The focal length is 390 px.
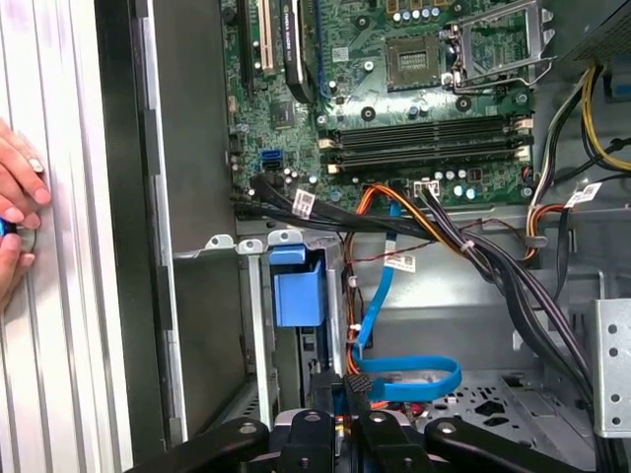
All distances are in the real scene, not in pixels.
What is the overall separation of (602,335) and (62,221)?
448 millimetres

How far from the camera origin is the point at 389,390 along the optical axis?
6.55 inches

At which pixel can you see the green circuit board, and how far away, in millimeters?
(394,89), 316 millimeters

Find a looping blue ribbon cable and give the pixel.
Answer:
(416,392)

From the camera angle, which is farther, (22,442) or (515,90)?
(22,442)

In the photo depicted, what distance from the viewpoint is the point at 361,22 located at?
32.0 cm

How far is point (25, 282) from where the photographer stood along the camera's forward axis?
40.2 cm

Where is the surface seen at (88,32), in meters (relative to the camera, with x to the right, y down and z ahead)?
(-0.223, -0.208, 0.381)

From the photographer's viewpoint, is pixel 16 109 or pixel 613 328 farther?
pixel 16 109

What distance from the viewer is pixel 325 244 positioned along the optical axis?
0.216 meters

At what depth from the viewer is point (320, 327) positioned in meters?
0.201

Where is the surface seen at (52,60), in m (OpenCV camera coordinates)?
(-0.263, -0.183, 0.389)

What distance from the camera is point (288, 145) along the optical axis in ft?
1.094

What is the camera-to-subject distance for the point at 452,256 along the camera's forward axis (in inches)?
13.14

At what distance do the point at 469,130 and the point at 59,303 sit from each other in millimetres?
423

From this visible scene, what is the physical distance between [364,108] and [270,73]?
85 millimetres

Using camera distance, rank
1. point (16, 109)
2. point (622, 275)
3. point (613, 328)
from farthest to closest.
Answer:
point (16, 109) > point (622, 275) > point (613, 328)

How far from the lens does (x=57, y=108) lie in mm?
390

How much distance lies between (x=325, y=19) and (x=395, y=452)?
0.332 meters
